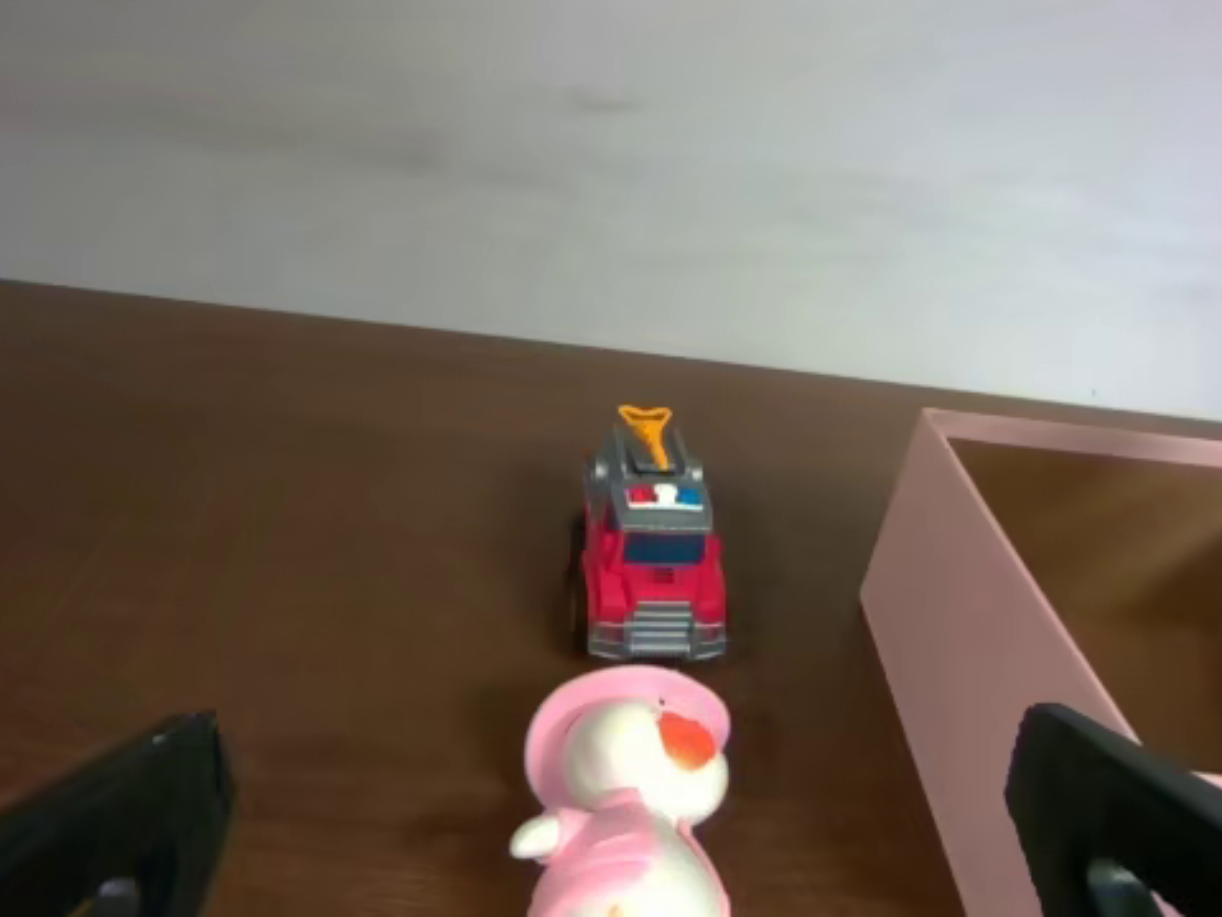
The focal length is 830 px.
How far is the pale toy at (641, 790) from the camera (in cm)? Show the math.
True size: about 5.8 cm
Edge pixels: (535, 790), (724, 790)
Size in pixels = 724 - 535 = 189 px
Distance from the camera = focal length * true size / size in pixels = 830 * 5.8 / 189 = 25.5 cm
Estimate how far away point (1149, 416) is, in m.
0.638
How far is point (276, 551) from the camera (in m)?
0.384
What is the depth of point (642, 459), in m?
0.340
